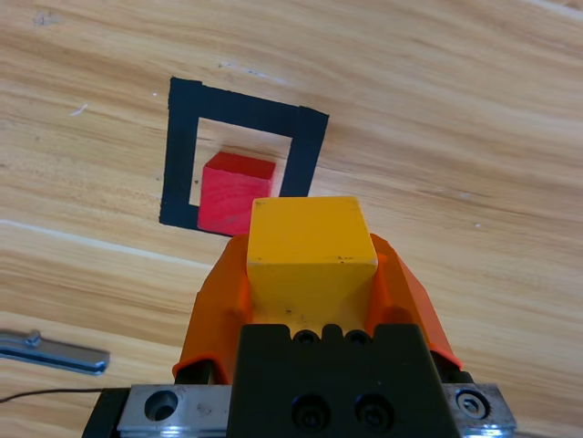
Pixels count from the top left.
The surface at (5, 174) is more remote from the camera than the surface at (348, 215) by 12 cm.
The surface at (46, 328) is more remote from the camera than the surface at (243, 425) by 25 cm.
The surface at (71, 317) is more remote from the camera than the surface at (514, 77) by 9 cm.
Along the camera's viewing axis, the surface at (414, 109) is 22 cm out.
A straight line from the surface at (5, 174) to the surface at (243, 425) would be 28 cm long.
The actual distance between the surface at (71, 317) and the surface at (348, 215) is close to 29 cm.
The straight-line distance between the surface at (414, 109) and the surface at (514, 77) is 6 cm.
